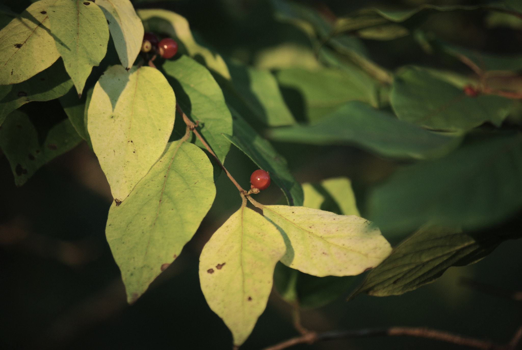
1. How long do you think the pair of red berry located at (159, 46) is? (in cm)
Somewhere around 1.2 centimeters.
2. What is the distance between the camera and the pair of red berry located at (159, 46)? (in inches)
Its depth is about 5.6 inches.
